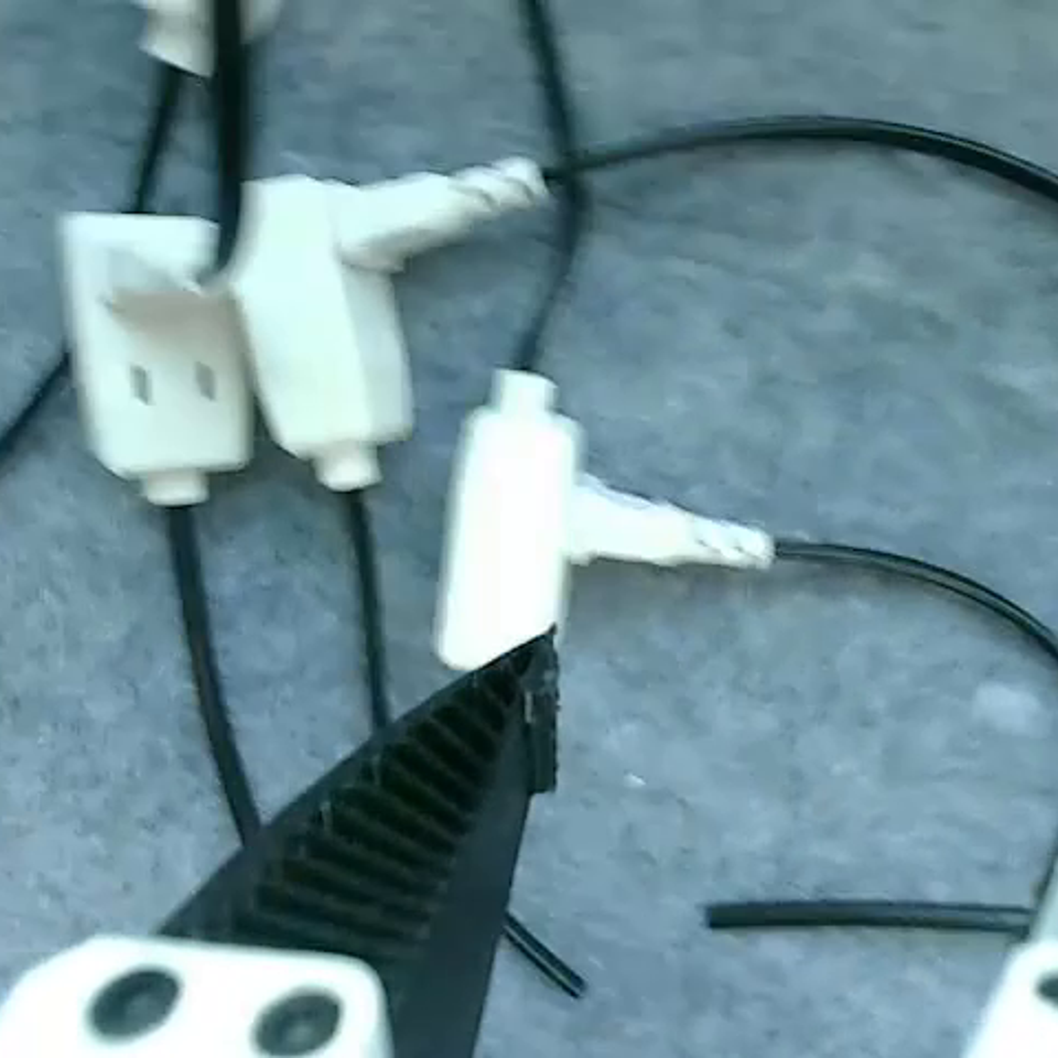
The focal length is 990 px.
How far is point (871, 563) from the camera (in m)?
0.202
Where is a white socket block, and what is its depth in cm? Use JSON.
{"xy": [521, 450], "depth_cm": 18.6}
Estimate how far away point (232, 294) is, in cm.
19.2
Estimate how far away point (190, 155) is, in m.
0.213
